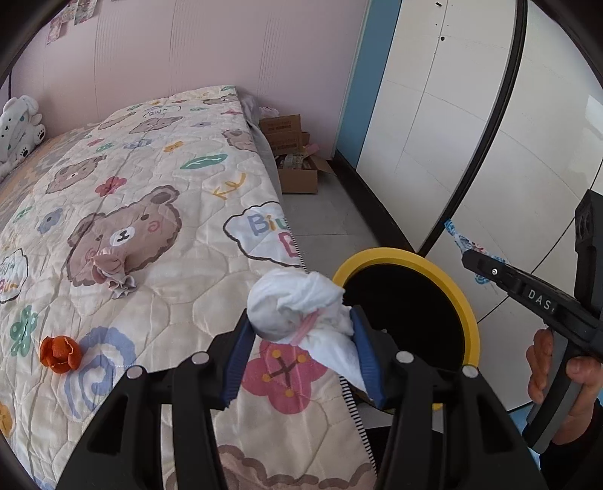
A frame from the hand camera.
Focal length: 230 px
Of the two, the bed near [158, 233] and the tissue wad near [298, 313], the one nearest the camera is the tissue wad.
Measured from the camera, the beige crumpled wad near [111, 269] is 20.4 centimetres away.
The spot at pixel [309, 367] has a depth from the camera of 20.8 centimetres.
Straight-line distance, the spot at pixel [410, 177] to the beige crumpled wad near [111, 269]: 106.8 centimetres.
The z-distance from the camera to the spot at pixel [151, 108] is 88.9 centimetres.
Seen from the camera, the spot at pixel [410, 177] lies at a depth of 91.0 centimetres.
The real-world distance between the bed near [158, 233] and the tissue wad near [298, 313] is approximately 28.1 centimetres.
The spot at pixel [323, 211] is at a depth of 135.4 centimetres.
